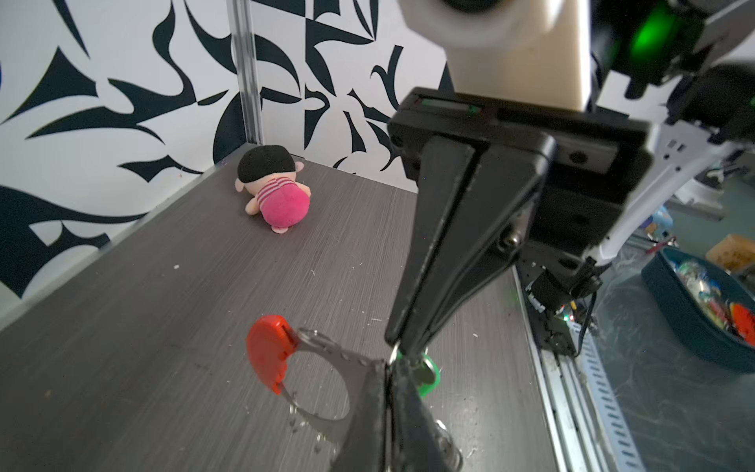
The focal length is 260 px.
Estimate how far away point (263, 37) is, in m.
0.62
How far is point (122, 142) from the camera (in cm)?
44.2
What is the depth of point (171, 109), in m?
0.51
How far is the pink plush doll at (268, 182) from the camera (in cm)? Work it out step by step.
Real size ≈ 17.2 cm
Opposite edges: (241, 159), (305, 214)
Size in the image = √((305 - 241)² + (214 - 159)²) = 84 px
Distance from the camera = focal length · real size / size in the image = 260 · 17.2 / 84 = 53.2 cm
